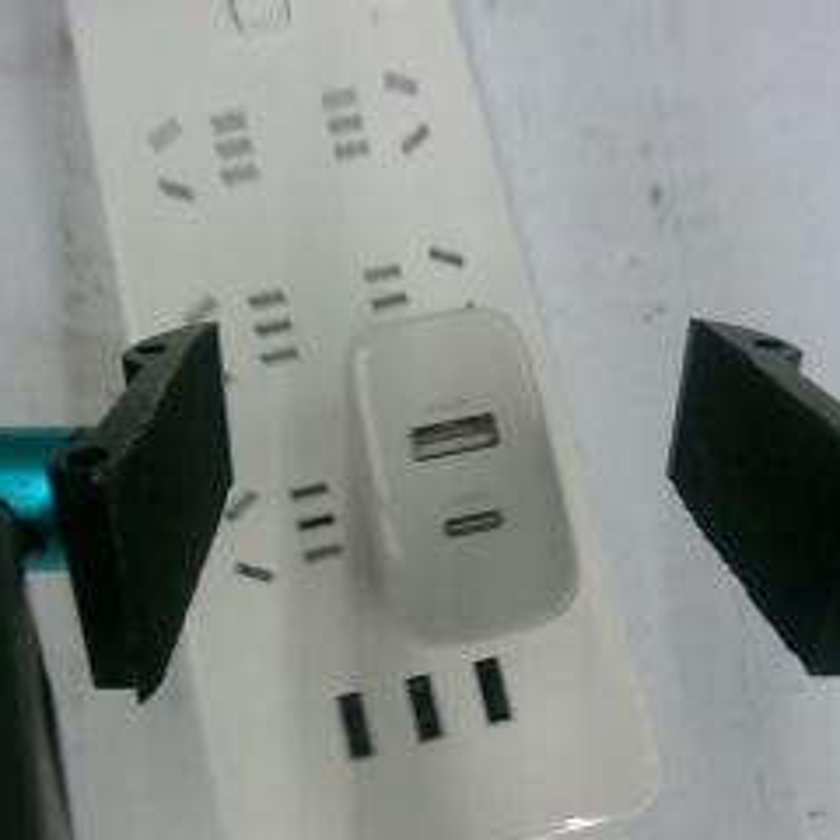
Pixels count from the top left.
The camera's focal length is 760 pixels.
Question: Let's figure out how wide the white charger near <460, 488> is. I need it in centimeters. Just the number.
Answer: 4.0

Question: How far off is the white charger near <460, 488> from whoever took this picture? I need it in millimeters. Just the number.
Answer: 156

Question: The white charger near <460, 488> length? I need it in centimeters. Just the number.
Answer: 6.6

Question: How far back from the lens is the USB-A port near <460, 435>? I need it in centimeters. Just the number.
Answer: 15.8

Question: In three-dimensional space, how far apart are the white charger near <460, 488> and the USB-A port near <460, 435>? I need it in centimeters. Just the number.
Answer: 1.1

